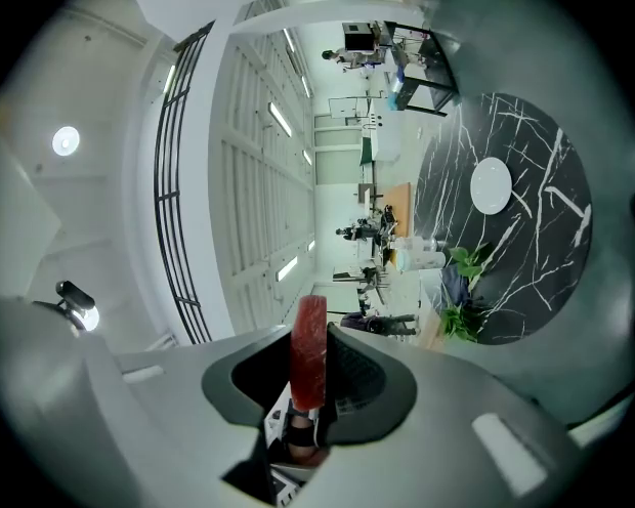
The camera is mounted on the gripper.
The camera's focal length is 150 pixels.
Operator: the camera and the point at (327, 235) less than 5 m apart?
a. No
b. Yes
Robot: a
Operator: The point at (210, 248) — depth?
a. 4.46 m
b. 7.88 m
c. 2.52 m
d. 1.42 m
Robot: d
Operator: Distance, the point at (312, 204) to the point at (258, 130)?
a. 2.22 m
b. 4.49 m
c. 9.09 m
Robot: b
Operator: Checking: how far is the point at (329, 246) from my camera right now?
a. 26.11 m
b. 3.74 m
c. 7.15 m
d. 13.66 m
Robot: c
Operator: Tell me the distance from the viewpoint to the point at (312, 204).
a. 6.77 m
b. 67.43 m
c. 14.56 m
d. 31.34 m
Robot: a
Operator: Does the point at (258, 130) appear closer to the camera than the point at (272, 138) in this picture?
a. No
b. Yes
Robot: b
